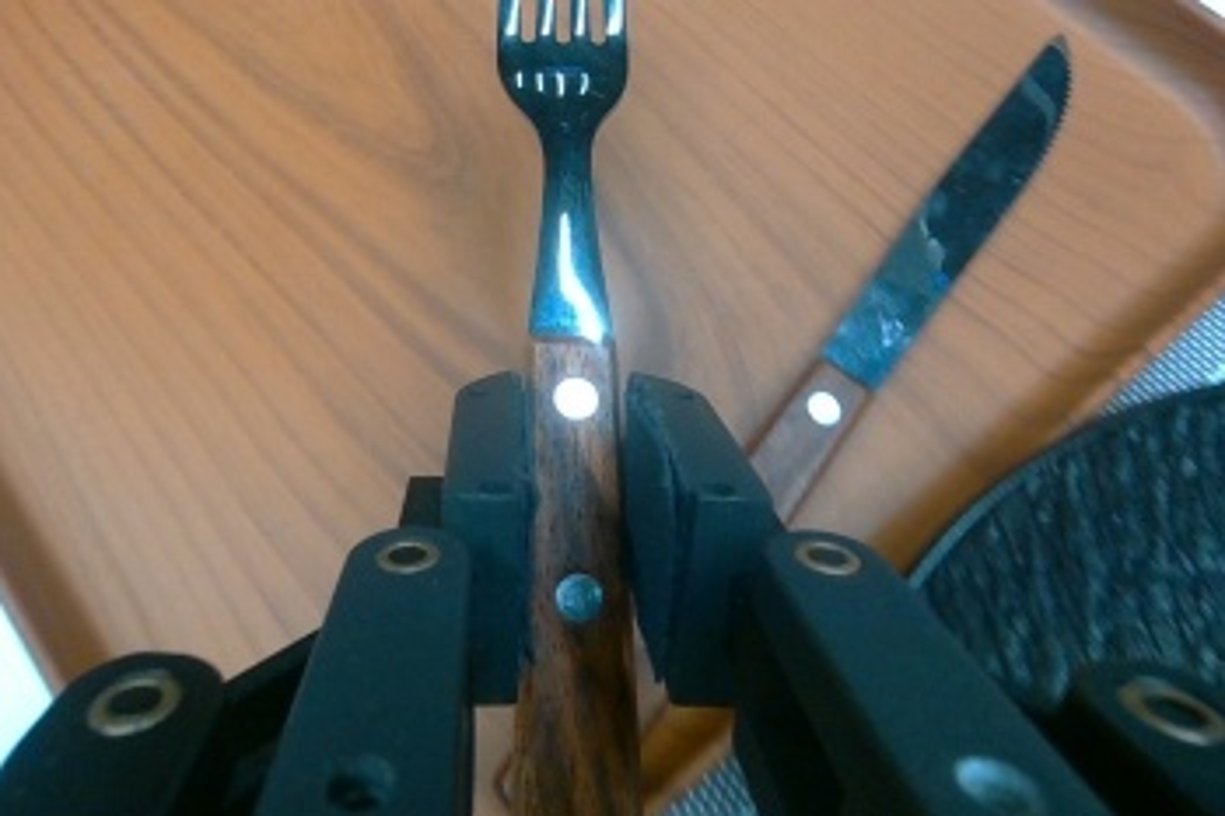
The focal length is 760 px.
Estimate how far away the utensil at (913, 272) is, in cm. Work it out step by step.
Actual span ≈ 1.3 cm
Edge pixels: (888, 254), (942, 293)
Span in the image = √((942 − 888)² + (293 − 254)²) = 67 px
Depth = focal length × actual span / span in the image = 760 × 1.3 / 67 = 14.7 cm
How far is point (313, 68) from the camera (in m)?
0.180
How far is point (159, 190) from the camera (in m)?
0.171
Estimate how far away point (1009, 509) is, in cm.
12.3
